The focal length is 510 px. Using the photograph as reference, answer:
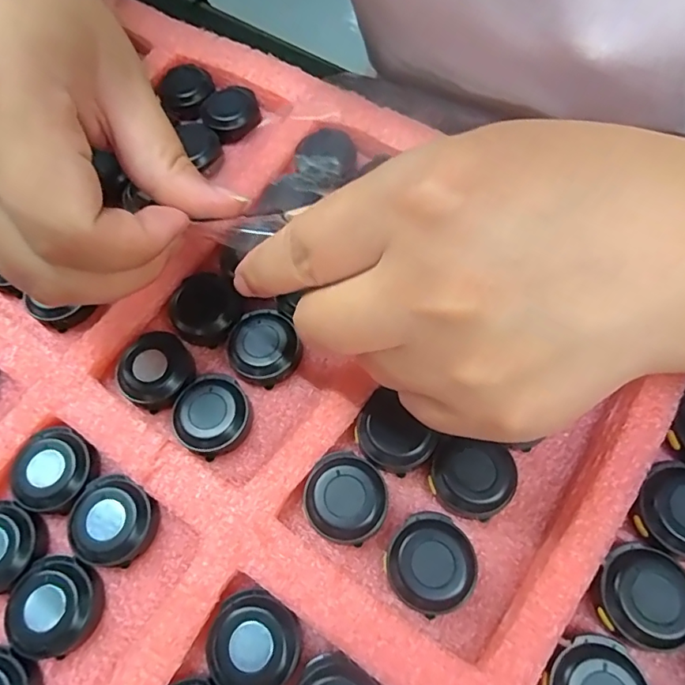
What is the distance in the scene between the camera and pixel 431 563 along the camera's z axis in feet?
0.543

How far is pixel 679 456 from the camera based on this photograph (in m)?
0.180

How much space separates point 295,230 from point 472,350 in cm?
5.7

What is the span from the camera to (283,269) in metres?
0.145

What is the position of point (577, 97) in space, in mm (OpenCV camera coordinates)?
(90, -94, 198)

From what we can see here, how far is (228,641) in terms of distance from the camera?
0.160 m

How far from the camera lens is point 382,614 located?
0.161 meters

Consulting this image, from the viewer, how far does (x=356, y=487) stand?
0.583 ft

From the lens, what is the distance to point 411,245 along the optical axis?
115 millimetres

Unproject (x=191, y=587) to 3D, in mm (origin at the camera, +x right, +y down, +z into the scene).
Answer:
(-50, 81, 167)

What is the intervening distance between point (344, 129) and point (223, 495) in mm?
178

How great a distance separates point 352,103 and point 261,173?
59 millimetres

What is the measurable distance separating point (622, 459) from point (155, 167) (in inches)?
7.24

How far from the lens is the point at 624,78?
18.5cm

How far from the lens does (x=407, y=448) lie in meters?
0.183

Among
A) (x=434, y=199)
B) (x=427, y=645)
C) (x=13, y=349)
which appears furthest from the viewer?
(x=13, y=349)

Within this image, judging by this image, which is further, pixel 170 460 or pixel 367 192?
pixel 170 460

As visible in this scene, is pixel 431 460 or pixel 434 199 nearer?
pixel 434 199

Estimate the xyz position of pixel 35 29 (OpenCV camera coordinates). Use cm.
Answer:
(-7.9, -8.0, 13.1)

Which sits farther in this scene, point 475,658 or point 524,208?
point 475,658

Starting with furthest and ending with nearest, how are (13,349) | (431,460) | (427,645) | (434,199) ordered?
(13,349) > (431,460) > (427,645) > (434,199)

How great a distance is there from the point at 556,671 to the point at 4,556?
18.5 cm

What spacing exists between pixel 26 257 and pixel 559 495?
0.617 feet
